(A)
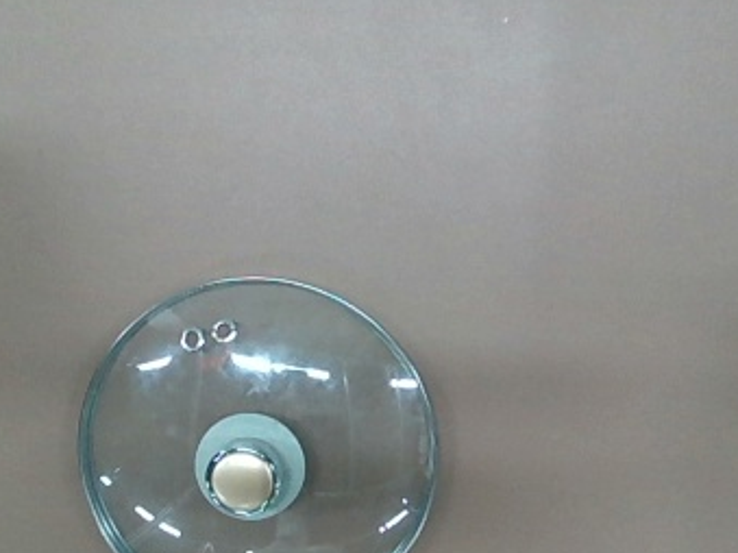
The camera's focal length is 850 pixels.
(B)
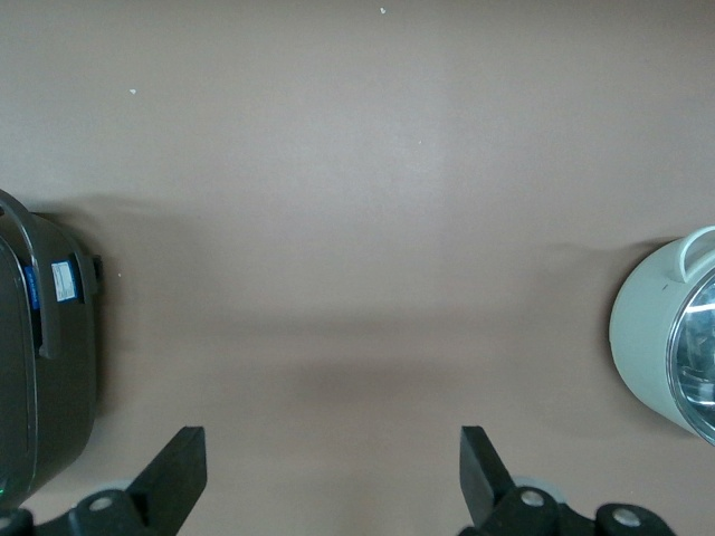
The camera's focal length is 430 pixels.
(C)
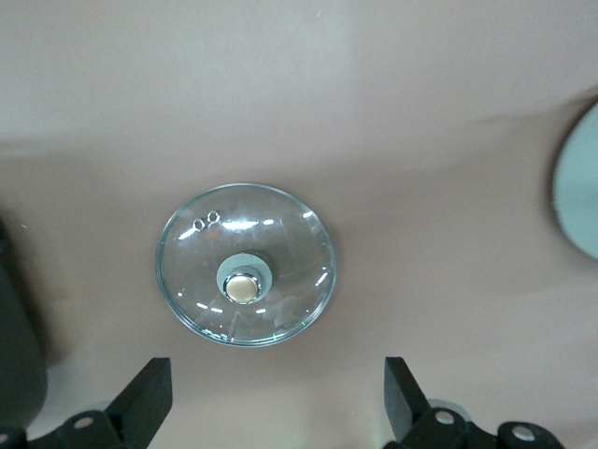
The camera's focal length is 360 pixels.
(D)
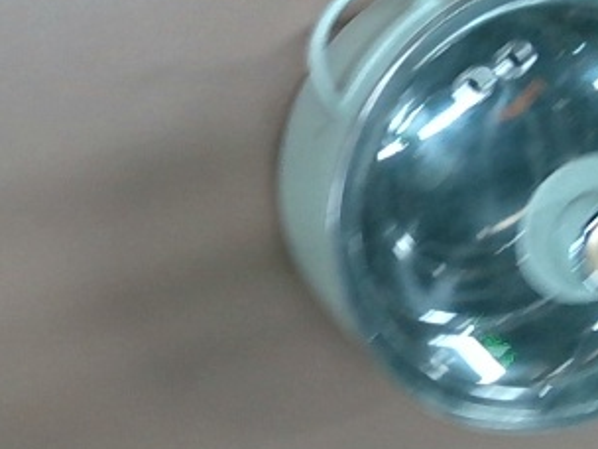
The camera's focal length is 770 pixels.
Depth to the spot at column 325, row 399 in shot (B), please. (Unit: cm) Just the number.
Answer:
60
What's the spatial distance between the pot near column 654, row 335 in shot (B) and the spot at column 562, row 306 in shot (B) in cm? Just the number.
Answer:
12
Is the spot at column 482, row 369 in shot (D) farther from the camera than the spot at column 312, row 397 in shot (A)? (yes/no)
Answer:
No
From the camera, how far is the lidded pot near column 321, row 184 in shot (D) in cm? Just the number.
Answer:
39
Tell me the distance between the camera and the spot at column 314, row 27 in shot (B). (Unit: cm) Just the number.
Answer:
55
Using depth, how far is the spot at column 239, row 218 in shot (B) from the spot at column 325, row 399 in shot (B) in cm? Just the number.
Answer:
27
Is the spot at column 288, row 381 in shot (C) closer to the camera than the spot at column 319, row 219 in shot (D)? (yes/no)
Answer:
No
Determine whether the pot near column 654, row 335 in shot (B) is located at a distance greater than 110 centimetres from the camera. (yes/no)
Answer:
No
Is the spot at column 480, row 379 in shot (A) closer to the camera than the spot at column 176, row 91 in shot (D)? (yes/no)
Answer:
No
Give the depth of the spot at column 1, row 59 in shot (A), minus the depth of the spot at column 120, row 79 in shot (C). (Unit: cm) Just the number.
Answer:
13
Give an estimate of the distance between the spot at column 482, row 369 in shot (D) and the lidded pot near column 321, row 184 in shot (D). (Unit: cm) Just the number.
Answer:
13
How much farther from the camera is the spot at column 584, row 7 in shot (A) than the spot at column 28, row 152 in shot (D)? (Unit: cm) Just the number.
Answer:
8
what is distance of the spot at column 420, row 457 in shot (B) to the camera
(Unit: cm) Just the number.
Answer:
61
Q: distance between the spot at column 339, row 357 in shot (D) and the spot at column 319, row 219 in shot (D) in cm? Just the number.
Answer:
18
